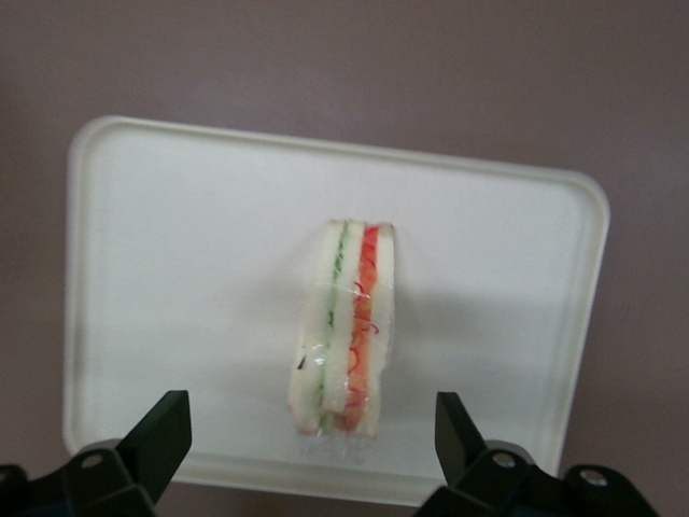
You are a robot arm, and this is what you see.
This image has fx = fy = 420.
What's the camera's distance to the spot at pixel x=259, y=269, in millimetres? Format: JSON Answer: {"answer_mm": 301}
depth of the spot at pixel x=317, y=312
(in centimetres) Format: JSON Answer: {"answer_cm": 25.0}
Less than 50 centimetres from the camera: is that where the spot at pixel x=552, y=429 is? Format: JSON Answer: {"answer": true}
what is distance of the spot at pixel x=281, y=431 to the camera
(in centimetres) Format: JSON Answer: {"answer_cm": 31.9}
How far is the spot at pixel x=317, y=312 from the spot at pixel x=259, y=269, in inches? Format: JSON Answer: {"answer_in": 2.9}
